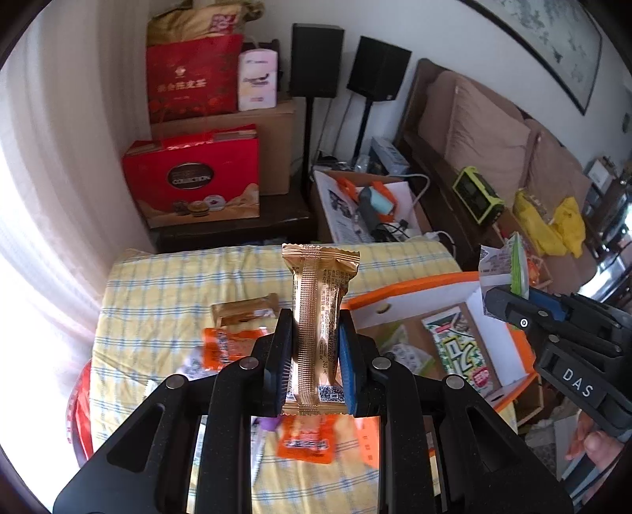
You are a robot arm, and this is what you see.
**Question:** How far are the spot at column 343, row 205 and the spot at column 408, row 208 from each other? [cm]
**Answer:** 23.5 centimeters

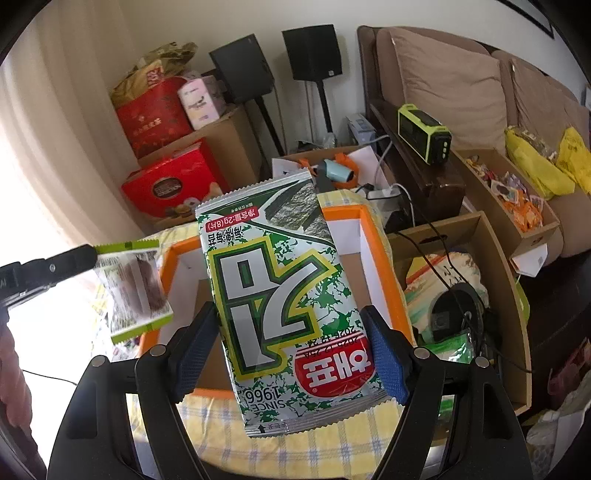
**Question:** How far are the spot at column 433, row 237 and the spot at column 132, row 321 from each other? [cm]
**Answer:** 48.0 centimeters

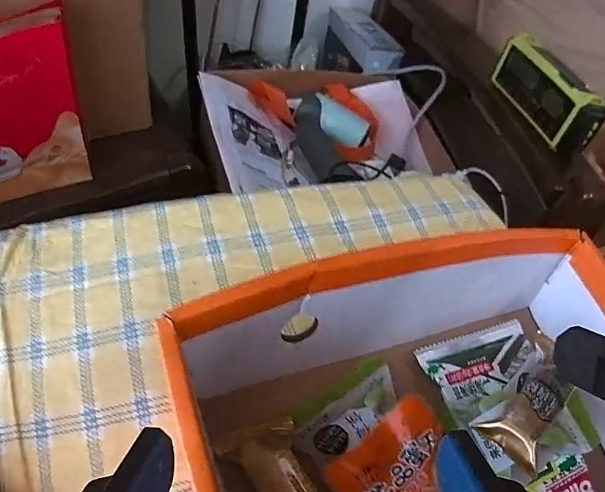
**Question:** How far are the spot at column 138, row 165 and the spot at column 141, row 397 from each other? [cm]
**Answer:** 44.3 centimeters

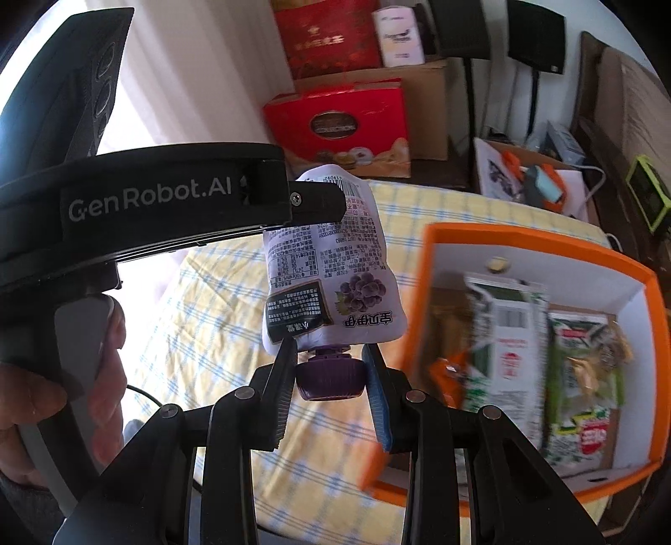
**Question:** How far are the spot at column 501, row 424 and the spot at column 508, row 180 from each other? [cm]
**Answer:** 64.2 centimeters

